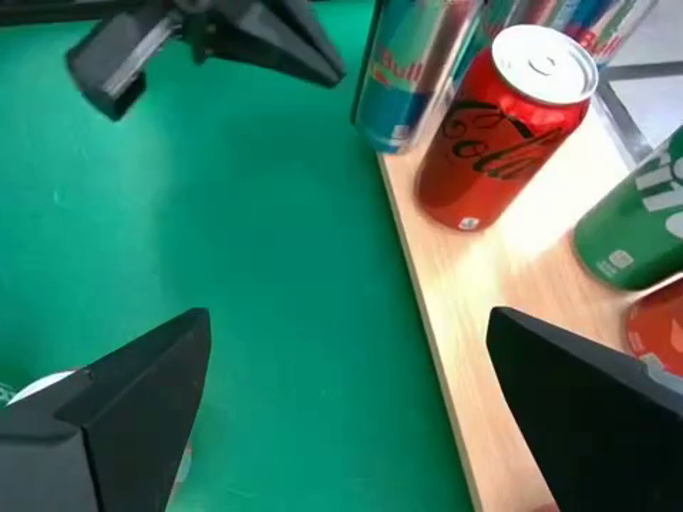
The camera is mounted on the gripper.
<question>Give me the difference in range between the surface at (555, 64) and the surface at (497, 310), the first being farther. Measure in cm. Round it. Number only.</question>
<answer>13</answer>
<question>What's the depth to the surface at (512, 174)? Measure in cm. Round it. Number only.</question>
<answer>26</answer>
<question>Camera distance of the surface at (265, 125)? Measure in cm. Round it. Number only.</question>
<answer>40</answer>
<question>Report the depth value at the surface at (268, 467). Measure in cm. Round it. Number only.</question>
<answer>29</answer>
